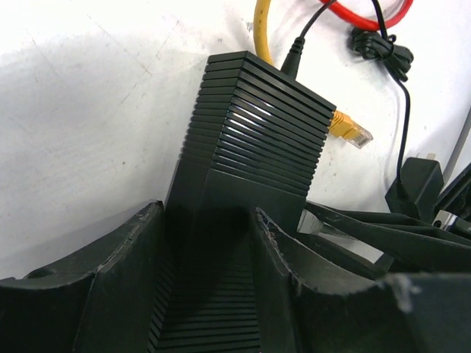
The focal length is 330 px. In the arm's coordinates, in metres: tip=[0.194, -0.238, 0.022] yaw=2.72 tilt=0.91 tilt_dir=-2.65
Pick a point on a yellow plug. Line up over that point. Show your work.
Yellow plug: pixel (345, 128)
Going straight down, the gripper lands at: (205, 212)
Gap right in the picture ~ 0.110 m
Gap up in the picture ~ 0.034 m
Picture right, in the arm's axes = (cos(yaw), sin(yaw)) = (cos(2.72), sin(2.72)) = (-0.912, 0.409)
Picture up, in the arm's axes = (-sin(yaw), cos(yaw)) = (-0.409, -0.912)
Move = gap right * picture right + gap up * picture up = 0.110 * (-0.912, 0.409) + 0.034 * (-0.409, -0.912) = (-0.114, 0.014) m
Target = tip + move = (0.194, -0.238) + (-0.114, 0.014) = (0.080, -0.224) m
Length of the move = sqrt((-0.114)**2 + 0.014**2) = 0.115 m
Lined up before the move (within 0.02 m)? 0.115 >= 0.02, so no
